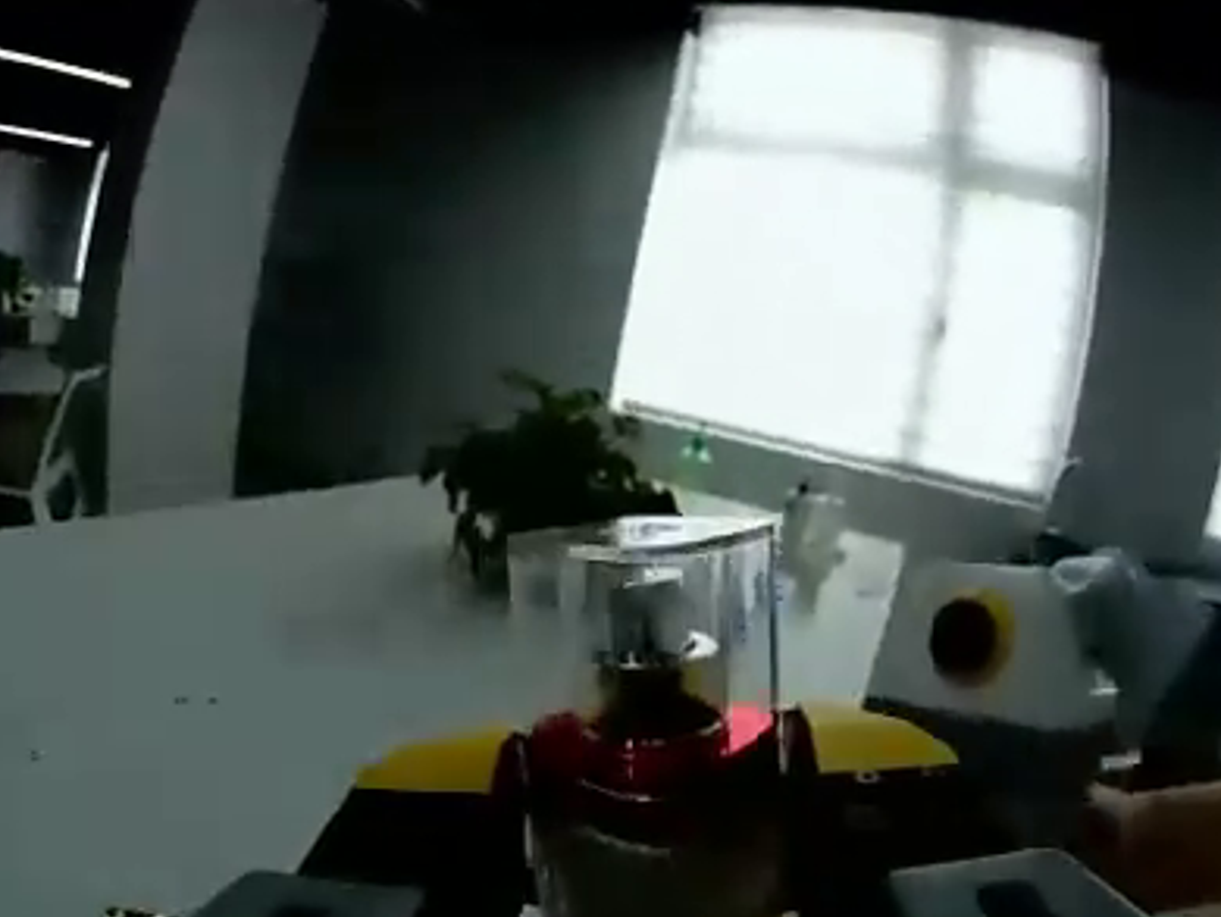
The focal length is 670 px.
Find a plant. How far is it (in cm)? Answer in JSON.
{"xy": [558, 467], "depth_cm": 105.1}
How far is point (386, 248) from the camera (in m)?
3.09
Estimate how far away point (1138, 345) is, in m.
1.92
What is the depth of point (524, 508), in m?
1.03
